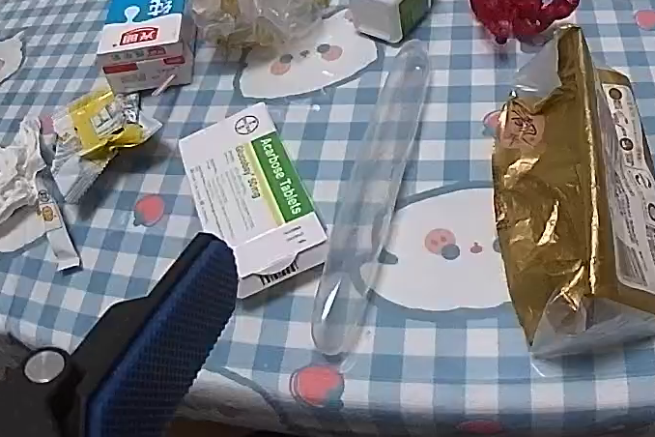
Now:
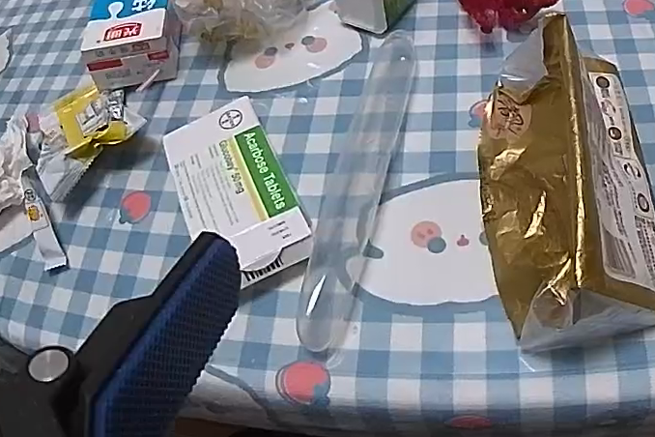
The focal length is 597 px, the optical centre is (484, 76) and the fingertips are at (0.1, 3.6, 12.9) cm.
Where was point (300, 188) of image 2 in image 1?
[316, 194]
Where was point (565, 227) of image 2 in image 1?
[578, 235]
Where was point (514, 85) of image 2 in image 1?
[528, 96]
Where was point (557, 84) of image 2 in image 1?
[571, 95]
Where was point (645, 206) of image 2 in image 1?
out of view
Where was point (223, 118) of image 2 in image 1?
[239, 124]
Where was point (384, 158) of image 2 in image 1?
[398, 166]
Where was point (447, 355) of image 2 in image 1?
[460, 360]
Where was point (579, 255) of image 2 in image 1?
[593, 263]
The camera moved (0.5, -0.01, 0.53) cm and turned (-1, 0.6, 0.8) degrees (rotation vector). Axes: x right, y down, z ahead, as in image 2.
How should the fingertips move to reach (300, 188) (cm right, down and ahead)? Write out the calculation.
Match in image 1: (316, 194)
Lens distortion: too large to triangulate
Estimated depth ~ 32.2 cm
Right of the camera ~ -10.4 cm
Down from the camera ~ 6.3 cm
Offset = (right, down, depth) - fingertips = (-10.4, 6.3, 32.2) - (0.1, 3.6, 12.9) = (-10.5, 2.7, 19.3) cm
Would closing now pinch that exact spot? no
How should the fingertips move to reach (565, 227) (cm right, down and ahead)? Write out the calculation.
Match in image 1: (578, 235)
Lens distortion: small
Without the rotation = (578, 235) rotated by (1, -0.6, -0.8) degrees = (573, 222)
Disparity in x = 573 - 565 = 8 px, too small to triangulate
Estimated depth ~ 27.8 cm
Right of the camera ~ 3.9 cm
Down from the camera ~ 7.2 cm
Offset = (right, down, depth) - fingertips = (3.9, 7.2, 27.8) - (0.1, 3.6, 12.9) = (3.8, 3.6, 14.9) cm
Would closing now pinch that exact spot? no
